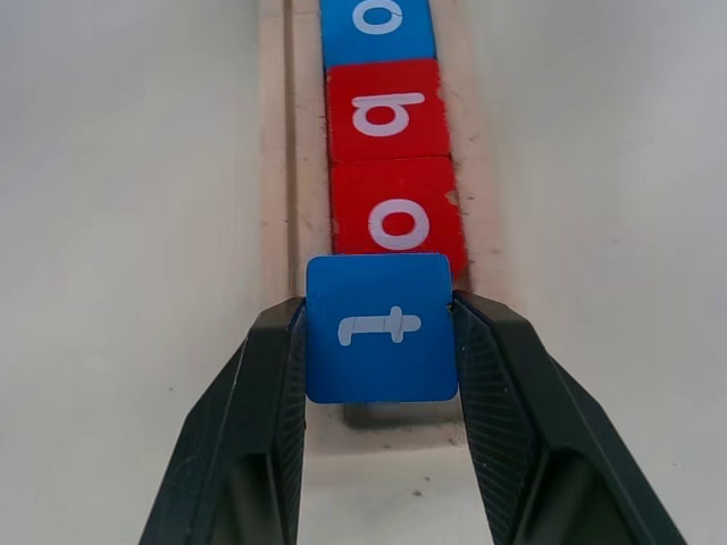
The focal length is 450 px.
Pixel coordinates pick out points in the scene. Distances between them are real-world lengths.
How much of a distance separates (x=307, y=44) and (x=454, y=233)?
0.073 meters

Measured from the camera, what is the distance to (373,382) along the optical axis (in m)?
0.091

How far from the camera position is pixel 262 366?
0.227 ft

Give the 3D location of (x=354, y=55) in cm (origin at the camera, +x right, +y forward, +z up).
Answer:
(-0.1, 12.2, 6.0)

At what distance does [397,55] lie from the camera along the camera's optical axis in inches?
4.78

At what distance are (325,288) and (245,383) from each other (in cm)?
3.3

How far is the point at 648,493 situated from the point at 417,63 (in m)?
0.108

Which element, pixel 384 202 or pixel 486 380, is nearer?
pixel 486 380

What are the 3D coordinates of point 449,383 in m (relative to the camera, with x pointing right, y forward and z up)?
(0.019, 0.091, -0.022)

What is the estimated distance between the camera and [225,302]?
0.121 meters

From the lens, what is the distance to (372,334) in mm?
92

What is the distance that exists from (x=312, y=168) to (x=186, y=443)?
7.9cm

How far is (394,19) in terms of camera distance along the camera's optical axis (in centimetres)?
12.5

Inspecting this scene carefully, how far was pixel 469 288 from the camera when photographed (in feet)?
0.365

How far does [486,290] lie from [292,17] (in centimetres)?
9.9

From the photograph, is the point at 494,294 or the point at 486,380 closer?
the point at 486,380

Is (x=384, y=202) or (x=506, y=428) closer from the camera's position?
(x=506, y=428)

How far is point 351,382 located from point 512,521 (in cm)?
3.8

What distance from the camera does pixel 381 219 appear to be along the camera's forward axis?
109mm

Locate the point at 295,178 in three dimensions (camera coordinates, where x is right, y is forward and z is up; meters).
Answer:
(-0.017, 0.120, 0.025)

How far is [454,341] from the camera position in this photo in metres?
0.092
